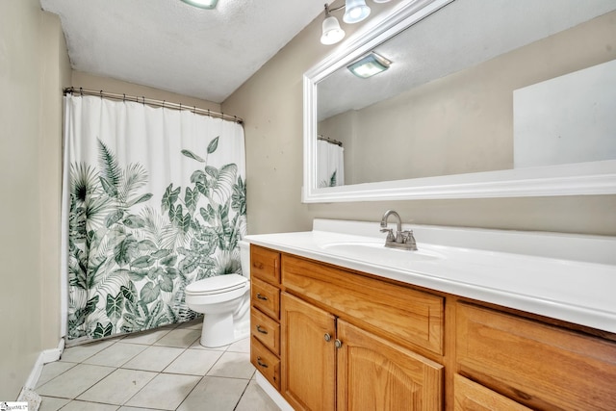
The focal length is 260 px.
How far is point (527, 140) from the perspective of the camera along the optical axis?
2.82 feet

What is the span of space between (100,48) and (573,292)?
2.92m

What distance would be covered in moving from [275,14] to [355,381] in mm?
2017

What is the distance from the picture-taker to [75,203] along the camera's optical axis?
1.77 m

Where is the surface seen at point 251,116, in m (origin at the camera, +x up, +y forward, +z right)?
(0.81, 2.36, -0.52)

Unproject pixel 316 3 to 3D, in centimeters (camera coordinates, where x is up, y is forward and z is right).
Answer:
(124, 158, 5)

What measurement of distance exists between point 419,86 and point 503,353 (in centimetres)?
108

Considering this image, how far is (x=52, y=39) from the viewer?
65.8 inches

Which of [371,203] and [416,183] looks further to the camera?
[371,203]

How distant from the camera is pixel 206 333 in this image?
71.9 inches

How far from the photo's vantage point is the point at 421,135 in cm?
116

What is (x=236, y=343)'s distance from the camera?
6.15ft

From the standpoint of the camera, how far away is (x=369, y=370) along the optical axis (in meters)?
0.77

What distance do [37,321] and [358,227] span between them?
195 centimetres

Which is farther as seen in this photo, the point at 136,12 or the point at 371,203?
the point at 136,12

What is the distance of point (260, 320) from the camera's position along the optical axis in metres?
1.30

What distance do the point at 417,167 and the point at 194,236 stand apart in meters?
1.80

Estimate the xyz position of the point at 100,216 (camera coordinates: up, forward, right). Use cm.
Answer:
(-7, 181, -146)

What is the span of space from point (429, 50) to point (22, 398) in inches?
97.9

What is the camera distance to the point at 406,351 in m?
0.67

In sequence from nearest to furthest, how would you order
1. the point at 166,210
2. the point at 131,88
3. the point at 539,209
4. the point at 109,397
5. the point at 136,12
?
the point at 539,209, the point at 109,397, the point at 136,12, the point at 166,210, the point at 131,88

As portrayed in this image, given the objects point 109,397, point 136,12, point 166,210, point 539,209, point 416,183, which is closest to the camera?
point 539,209
